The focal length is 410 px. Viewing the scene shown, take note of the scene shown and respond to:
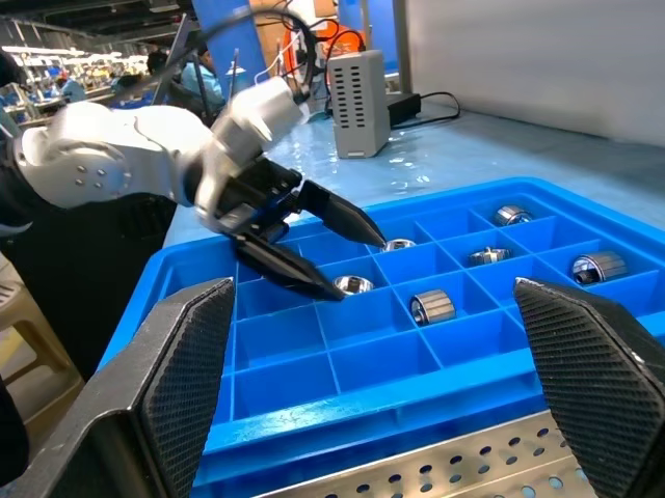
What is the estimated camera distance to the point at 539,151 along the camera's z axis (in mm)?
660

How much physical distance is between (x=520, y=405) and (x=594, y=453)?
5.28 inches

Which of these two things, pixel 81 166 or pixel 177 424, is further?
pixel 81 166

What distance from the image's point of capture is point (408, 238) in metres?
0.381

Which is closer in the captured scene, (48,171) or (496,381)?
(496,381)

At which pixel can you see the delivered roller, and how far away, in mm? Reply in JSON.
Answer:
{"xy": [354, 283], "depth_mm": 315}

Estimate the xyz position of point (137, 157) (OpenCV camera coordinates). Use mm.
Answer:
(-128, -64, 275)

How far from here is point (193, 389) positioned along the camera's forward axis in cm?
7.4

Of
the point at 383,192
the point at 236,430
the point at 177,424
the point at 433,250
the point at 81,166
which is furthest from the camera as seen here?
the point at 383,192

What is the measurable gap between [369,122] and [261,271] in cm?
52.5

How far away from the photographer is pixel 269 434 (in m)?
0.170

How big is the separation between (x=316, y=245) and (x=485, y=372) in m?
0.203

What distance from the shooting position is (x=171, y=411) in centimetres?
6.6

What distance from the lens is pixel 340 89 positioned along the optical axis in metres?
0.709

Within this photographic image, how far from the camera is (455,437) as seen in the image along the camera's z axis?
180 millimetres

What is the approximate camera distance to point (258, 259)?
275mm

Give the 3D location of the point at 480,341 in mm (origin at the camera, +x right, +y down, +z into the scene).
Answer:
(97, 57, 254)

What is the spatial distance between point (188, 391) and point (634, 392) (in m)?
0.073
